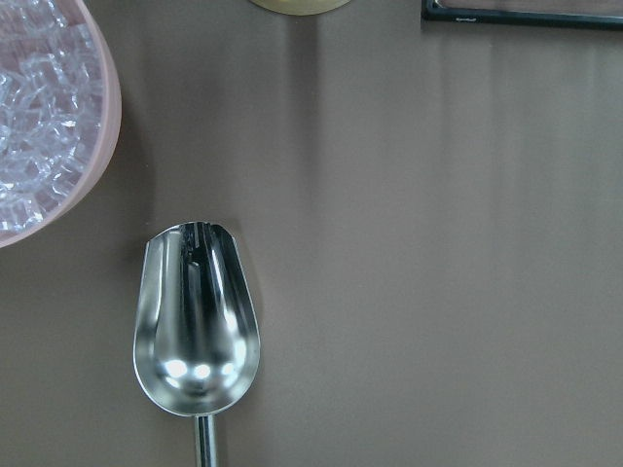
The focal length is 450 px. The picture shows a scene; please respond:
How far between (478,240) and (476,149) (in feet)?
0.249

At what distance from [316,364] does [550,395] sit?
0.208m

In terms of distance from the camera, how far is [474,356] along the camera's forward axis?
0.389 m

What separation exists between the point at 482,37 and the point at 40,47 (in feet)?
1.079

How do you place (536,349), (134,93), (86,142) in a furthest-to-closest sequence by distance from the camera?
(536,349), (134,93), (86,142)

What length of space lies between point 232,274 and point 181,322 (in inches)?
2.08

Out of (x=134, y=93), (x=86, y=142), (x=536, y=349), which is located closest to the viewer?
(x=86, y=142)

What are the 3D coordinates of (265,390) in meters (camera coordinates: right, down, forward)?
(-0.041, 0.137, 0.389)

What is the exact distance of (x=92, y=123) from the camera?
0.301 metres

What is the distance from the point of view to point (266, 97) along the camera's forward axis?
0.362m

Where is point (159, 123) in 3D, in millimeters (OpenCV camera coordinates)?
(-123, -88, 362)

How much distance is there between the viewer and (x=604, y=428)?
0.399m

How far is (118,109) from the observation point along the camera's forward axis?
29.9cm

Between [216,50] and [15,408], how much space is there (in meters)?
0.347

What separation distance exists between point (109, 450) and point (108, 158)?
0.850 ft

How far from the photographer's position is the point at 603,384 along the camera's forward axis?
395 millimetres

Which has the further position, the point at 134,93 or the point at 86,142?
the point at 134,93

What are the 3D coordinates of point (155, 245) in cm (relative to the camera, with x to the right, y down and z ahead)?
(-12.3, 1.1, 35.3)

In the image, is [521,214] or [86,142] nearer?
[86,142]

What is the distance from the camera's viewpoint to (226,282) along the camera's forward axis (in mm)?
356

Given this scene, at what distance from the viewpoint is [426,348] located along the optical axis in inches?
15.26

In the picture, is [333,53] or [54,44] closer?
[54,44]

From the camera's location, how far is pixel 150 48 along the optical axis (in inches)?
14.00
